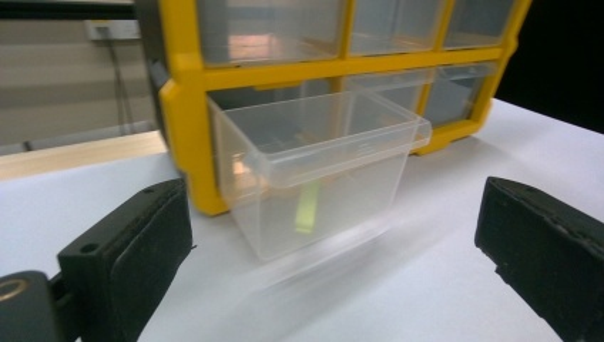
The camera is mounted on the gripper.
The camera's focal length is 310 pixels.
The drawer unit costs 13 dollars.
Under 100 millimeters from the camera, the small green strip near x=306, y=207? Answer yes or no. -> no
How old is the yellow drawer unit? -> Can't tell from the photo.
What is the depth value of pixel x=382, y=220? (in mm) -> 272 millimeters
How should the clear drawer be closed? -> Push its front gently inward.
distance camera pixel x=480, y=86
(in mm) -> 397 millimeters
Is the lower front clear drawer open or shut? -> The clear drawer is pulled open.
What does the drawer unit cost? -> The drawer unit costs 13 dollars.
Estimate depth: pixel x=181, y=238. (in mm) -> 85 millimeters
